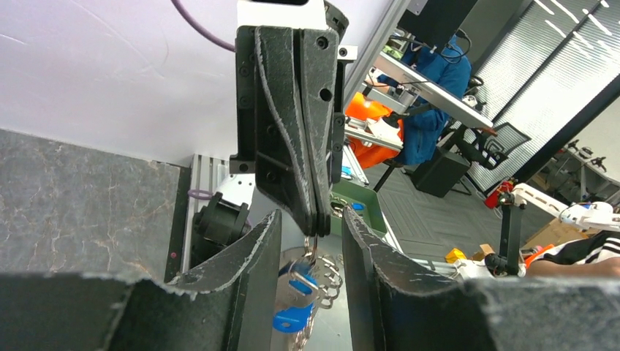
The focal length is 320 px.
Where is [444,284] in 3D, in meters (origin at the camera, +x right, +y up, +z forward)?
(0.025, -0.021, 0.062)

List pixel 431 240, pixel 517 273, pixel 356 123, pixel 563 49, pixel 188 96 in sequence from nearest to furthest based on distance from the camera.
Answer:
pixel 188 96 < pixel 517 273 < pixel 356 123 < pixel 431 240 < pixel 563 49

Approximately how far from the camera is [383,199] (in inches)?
105.79

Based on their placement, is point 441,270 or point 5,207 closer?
point 5,207

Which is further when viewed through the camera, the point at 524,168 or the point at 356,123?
the point at 524,168

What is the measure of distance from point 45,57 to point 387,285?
78.7 cm

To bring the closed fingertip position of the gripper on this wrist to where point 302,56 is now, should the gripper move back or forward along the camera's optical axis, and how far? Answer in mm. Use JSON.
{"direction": "forward", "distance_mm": 35}

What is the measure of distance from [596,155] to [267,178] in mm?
4965

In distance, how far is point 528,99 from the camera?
372.1cm

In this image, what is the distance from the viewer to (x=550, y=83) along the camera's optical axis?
356.6 centimetres

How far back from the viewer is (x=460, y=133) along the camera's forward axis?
3583 mm

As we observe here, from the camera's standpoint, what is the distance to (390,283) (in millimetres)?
68

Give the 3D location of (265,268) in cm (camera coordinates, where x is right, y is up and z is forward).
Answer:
(-1.5, -2.7, 9.3)

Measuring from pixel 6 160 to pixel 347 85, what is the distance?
0.71 metres

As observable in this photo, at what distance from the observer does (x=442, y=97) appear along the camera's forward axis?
0.87 meters

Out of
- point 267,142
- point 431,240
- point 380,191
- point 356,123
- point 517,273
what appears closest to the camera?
point 267,142

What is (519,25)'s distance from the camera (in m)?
3.88

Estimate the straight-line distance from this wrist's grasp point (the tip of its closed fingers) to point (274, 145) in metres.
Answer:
0.07

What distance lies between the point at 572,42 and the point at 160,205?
4.50 metres

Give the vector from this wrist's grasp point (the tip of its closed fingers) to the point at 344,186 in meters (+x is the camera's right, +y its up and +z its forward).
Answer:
(0.092, -0.012, 0.817)

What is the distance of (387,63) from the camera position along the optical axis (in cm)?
86.8

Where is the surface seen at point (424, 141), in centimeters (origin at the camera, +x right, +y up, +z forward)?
(54.9, 17.4, 158.6)

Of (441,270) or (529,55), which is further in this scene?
(529,55)

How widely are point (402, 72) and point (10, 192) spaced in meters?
0.88

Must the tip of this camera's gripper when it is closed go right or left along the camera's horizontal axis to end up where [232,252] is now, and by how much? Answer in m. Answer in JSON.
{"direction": "left", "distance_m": 0.022}

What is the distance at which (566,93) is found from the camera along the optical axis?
3.45 m

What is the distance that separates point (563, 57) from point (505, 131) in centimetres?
102.4
